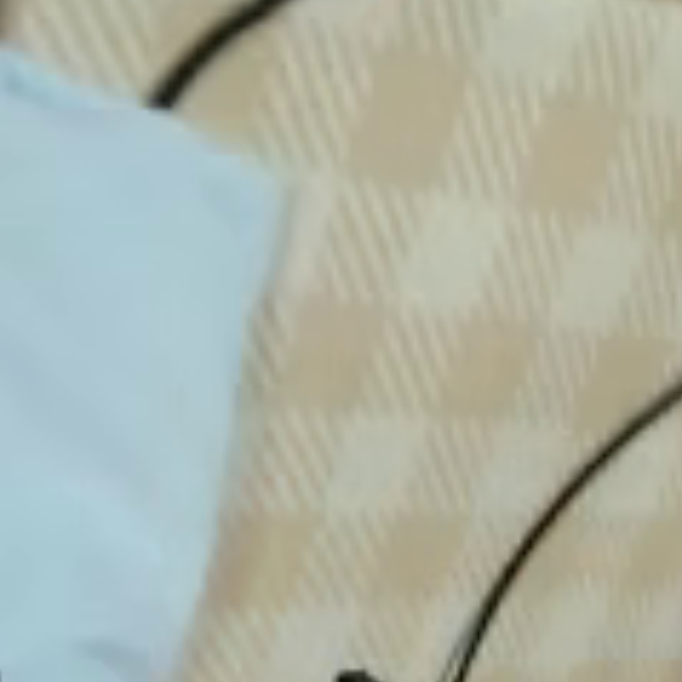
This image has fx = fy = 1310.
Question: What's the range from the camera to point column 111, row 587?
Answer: Roughly 395 millimeters

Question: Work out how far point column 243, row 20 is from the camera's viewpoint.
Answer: Roughly 368 millimeters

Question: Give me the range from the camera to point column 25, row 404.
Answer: Roughly 355 millimeters

